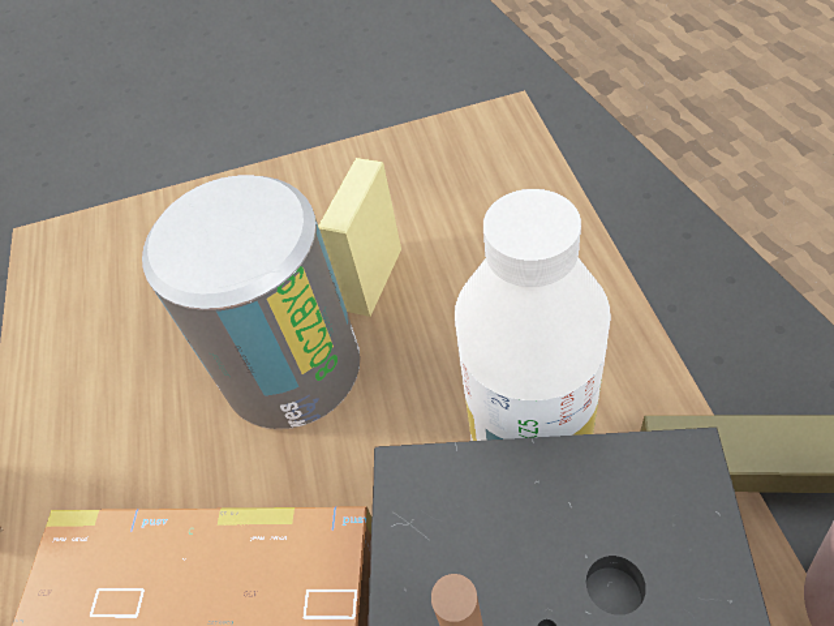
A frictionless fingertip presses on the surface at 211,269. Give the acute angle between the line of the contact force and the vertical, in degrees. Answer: about 0°
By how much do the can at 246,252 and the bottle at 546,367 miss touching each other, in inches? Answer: about 3 inches
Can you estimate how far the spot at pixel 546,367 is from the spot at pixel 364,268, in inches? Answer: about 6 inches
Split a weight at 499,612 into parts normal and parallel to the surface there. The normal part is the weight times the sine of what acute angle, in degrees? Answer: about 90°
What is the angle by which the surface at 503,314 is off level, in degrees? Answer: about 64°
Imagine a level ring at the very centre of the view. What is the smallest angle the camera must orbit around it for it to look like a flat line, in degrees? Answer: about 53°
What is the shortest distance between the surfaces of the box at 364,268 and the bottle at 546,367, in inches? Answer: about 3 inches
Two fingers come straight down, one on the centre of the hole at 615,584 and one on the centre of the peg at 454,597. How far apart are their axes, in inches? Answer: about 2 inches
